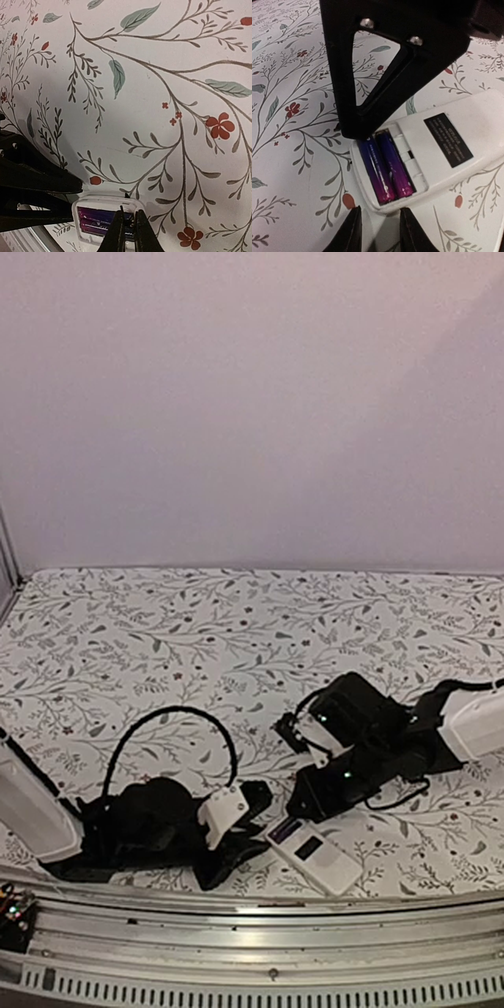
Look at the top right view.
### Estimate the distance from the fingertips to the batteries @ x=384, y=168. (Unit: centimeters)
2.7 centimeters

